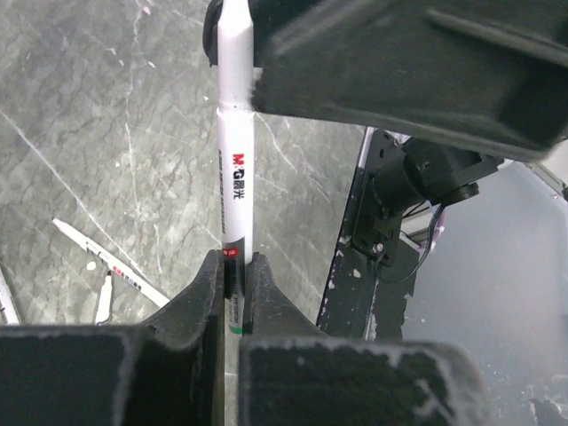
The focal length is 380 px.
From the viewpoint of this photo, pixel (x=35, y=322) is twenty-seven centimetres away.
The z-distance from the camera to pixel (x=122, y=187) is thirty-four centimetres.
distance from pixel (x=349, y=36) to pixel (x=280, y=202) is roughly thirty-seven centimetres
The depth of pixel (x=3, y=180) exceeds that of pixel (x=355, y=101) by twenty-one centimetres.
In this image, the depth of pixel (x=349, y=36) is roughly seven centimetres.
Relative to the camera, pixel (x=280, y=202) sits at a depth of forty-three centimetres.
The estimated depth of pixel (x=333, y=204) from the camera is forty-eight centimetres.
